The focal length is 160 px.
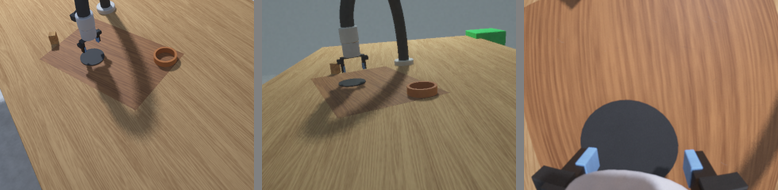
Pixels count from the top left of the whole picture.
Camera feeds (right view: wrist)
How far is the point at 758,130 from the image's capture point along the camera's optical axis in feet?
0.500

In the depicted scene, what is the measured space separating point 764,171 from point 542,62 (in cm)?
31.4

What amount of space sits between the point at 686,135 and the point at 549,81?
155 millimetres

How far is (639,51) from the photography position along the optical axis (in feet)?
0.463

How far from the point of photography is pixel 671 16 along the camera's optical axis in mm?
138

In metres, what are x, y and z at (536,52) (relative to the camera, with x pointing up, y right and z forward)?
(0.047, -0.130, 0.138)

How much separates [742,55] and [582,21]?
171 millimetres

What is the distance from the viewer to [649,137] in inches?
5.74

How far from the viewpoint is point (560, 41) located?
138mm

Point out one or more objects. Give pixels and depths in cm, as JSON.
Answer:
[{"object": "coaster", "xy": [631, 138], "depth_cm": 14.5}]

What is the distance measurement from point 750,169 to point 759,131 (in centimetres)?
5.4

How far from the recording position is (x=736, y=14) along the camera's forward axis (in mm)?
138

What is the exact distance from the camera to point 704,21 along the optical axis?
0.455 feet

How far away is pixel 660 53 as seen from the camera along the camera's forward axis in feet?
0.465

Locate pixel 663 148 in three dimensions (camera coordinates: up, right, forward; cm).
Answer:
(-5.3, 1.2, 14.7)
